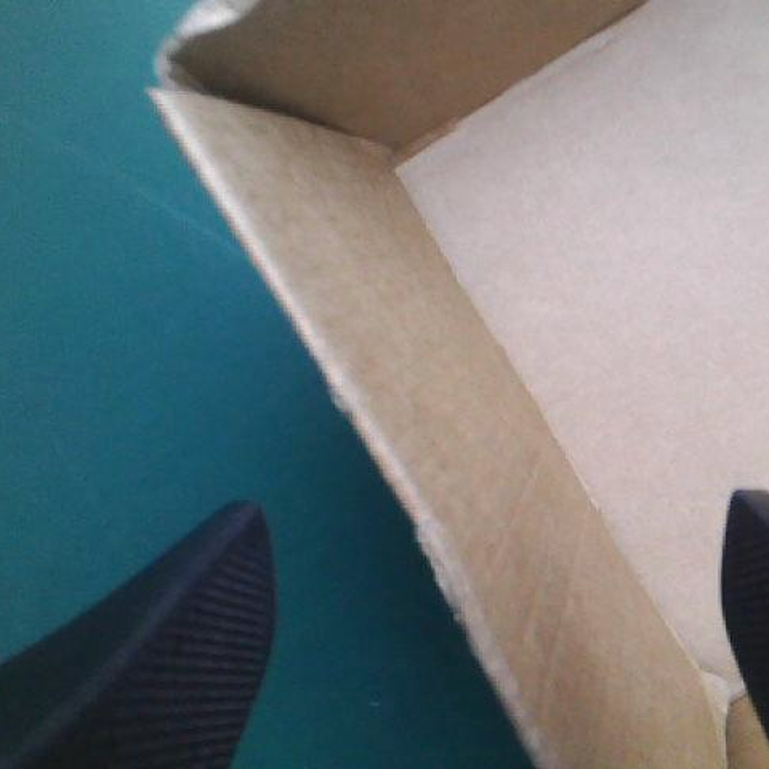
does the gripper need to shift right to line up with the box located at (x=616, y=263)
Answer: yes
How deep is the box relative to the fingertips, in the gripper's pointing direction? Use millimeters.
Answer: 114
What vertical jog, in the tool frame, puts the fingertips in line with the box? Use millimeters. Use signs: + is down.
Answer: -15
